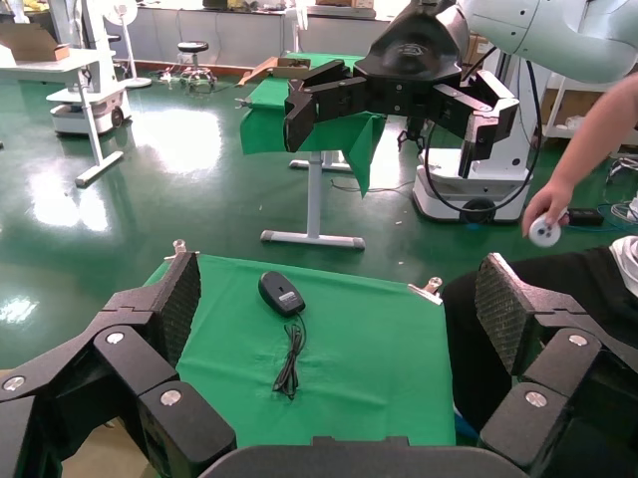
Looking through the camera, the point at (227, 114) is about 4.17 metres away.
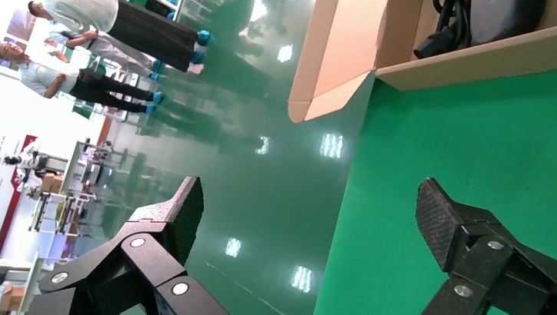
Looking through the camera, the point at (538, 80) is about 0.29 metres away.
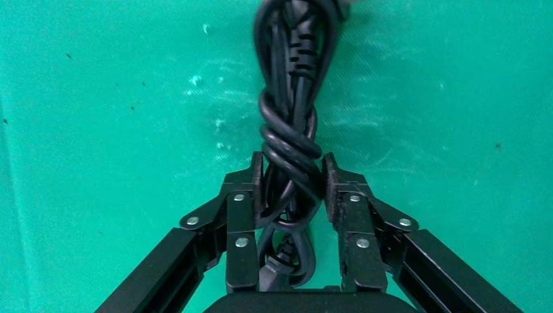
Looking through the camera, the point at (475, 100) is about 0.16 metres away.
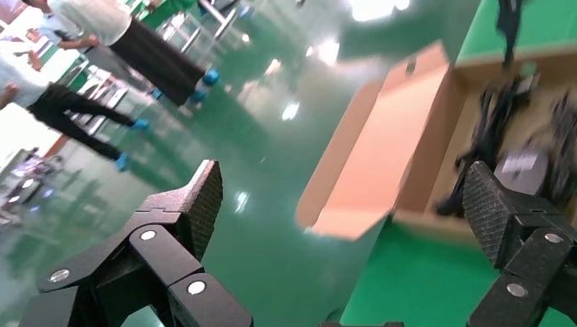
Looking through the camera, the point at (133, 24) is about 3.44 metres away.
